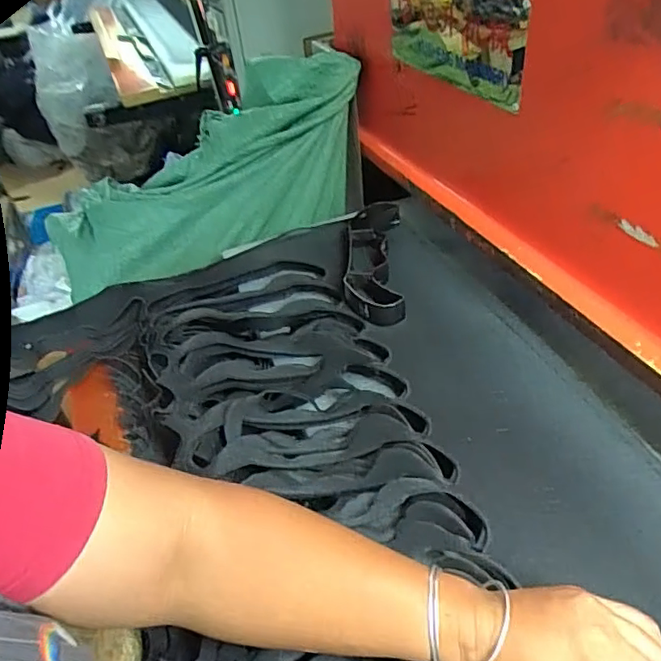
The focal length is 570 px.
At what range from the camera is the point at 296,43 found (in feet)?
3.843

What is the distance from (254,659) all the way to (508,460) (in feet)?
0.865

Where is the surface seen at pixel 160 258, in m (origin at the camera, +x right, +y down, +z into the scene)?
(-0.273, -0.116, 0.909)

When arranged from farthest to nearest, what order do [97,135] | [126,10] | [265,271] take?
1. [97,135]
2. [126,10]
3. [265,271]

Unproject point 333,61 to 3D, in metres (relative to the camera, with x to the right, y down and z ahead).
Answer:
(0.004, -0.374, 0.787)

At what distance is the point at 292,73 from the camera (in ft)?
2.532

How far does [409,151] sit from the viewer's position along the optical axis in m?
0.813

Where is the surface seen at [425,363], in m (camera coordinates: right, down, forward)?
(0.102, 0.035, 0.606)

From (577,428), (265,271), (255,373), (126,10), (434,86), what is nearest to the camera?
(577,428)

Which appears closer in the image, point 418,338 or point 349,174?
point 418,338

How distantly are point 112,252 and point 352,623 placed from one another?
756 millimetres

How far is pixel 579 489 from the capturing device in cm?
46.9

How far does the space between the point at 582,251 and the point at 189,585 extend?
47.1cm

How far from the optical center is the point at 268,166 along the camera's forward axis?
84.1cm

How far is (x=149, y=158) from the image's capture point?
249.0 cm

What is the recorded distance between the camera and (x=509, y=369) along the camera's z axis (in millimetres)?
579

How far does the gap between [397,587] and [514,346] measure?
0.322 metres

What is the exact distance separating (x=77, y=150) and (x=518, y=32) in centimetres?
242.7

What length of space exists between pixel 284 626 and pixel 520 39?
21.74 inches

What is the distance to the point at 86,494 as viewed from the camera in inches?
11.33

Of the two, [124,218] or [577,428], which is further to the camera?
[124,218]

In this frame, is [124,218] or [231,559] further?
[124,218]

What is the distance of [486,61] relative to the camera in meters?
0.604
